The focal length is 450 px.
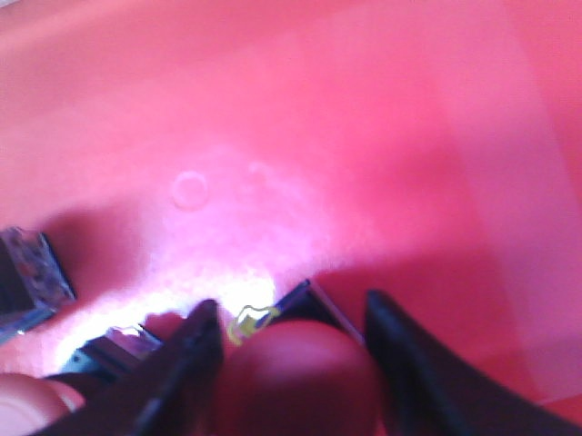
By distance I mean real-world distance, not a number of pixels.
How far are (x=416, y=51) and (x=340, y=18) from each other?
0.03m

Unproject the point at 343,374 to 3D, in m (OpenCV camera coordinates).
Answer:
(0.011, 0.034, 0.092)

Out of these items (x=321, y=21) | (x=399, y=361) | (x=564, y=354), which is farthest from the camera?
(x=321, y=21)

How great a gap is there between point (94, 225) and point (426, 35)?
0.15m

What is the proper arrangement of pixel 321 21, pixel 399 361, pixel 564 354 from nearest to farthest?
pixel 399 361, pixel 564 354, pixel 321 21

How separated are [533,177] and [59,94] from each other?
190 mm

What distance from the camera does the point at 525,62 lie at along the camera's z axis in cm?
16.4

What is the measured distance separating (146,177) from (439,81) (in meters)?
0.12

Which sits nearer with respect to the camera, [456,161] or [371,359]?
[371,359]

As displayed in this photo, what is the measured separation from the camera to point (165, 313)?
0.17 m

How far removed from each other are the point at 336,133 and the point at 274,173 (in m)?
0.03

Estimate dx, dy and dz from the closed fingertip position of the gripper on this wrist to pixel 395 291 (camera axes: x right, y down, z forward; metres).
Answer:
(0.036, -0.001, 0.047)

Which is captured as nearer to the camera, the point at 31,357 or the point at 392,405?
the point at 392,405

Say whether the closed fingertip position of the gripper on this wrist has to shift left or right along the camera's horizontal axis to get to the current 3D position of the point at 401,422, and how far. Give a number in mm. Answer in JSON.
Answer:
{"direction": "right", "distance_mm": 22}

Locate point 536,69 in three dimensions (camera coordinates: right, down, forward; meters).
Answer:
(0.090, -0.050, 0.163)

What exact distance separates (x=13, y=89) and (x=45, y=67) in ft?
0.06

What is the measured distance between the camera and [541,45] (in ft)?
0.54

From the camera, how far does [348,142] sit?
0.17 meters

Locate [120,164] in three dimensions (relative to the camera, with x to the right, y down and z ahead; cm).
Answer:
(-6.8, -1.7, 18.3)

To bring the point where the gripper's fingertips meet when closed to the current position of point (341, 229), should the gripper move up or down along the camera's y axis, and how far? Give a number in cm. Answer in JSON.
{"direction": "up", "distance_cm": 2.4}

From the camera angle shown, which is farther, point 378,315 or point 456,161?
point 456,161

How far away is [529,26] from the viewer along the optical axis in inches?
6.49

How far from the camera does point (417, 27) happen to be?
0.17 meters

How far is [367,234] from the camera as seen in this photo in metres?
0.17

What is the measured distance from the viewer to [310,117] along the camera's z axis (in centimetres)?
17.4

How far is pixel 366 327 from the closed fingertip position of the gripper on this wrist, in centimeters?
1.9

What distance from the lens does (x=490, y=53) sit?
0.17m
